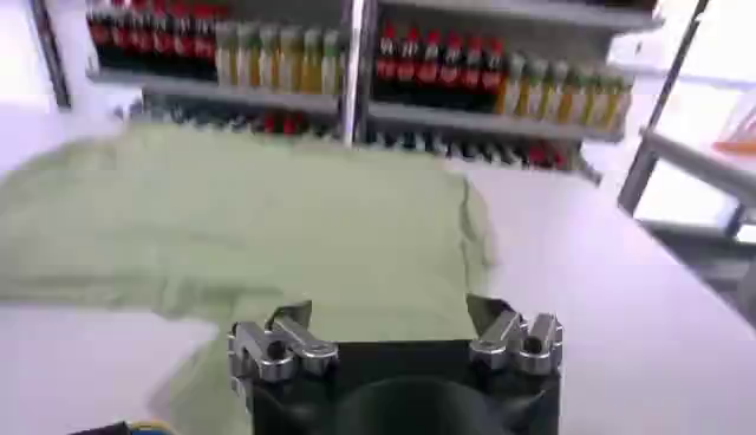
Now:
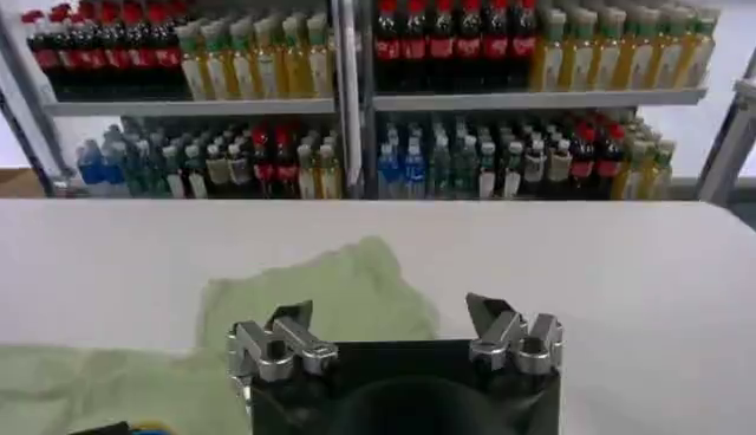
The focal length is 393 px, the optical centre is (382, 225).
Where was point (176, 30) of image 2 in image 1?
[215, 28]
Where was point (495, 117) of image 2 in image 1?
[466, 139]
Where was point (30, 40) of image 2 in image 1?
[89, 17]
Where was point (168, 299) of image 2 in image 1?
[239, 170]
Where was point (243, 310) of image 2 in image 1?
[287, 178]
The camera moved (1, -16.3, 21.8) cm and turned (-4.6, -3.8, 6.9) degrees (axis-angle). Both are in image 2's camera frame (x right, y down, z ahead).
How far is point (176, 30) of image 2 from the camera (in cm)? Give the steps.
Same point in image 1: (215, 28)
Lens distortion: small
Corrected for the turn = (215, 28) rotated by (4.6, 3.8, -6.9) degrees = (214, 14)
Shift in x = 214 - 176 = 38 px
Pixels from centre = 214 - 382 = -168 px
Depth = (focal length × move right - pixels from centre × move ahead) / shift = (393 × 1 - (-168) × 21.8) / 38 = (393 - (-3662.4)) / 38 = 4055.4 / 38 = 106.7 cm
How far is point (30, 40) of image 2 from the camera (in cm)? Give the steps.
Same point in image 1: (89, 17)
Lens distortion: small
Corrected for the turn = (89, 17) rotated by (4.6, 3.8, -6.9) degrees = (92, 22)
Shift in x = 92 - 30 = 62 px
Pixels from centre = 92 - 382 = -290 px
Depth = (focal length × move right - pixels from centre × move ahead) / shift = (393 × 1 - (-290) × 21.8) / 62 = (393 - (-6322)) / 62 = 6715 / 62 = 108.3 cm
